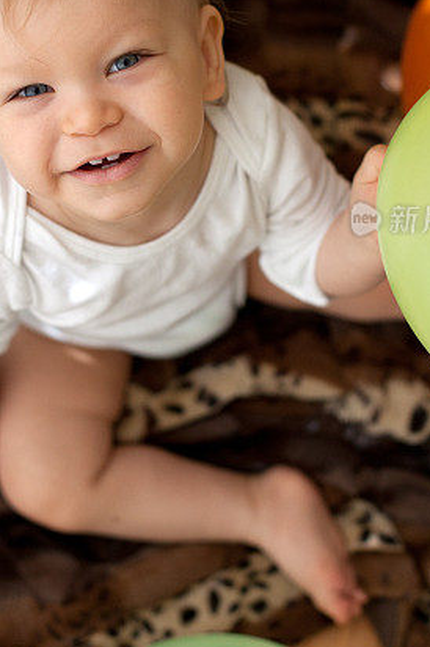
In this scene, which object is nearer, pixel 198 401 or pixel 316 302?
pixel 316 302

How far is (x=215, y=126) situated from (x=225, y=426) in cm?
41

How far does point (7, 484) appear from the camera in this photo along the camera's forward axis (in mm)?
1225

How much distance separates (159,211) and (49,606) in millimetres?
469

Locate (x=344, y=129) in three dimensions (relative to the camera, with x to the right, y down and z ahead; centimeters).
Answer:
(16, -24, 138)

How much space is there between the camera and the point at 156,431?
1306 millimetres

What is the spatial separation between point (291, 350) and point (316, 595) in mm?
274

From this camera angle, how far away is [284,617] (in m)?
1.22

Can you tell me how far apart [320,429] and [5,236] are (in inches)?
19.0

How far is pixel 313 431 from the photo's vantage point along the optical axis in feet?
4.28

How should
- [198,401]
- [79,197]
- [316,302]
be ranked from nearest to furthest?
[79,197]
[316,302]
[198,401]

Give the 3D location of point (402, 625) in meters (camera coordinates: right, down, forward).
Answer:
(0.19, 0.31, 1.20)

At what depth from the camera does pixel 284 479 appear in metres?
1.24

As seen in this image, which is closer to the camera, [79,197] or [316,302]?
[79,197]

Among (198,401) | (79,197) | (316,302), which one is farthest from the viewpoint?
(198,401)

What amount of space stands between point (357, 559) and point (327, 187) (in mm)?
414

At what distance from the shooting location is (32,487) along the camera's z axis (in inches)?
47.4

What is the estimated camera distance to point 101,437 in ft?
4.03

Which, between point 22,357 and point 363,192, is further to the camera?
point 22,357

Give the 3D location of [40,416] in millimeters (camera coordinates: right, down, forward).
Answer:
(-183, 97, 1201)

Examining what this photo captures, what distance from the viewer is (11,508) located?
1.27m

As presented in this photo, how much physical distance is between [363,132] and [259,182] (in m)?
0.39

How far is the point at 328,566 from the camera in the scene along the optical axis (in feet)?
3.96
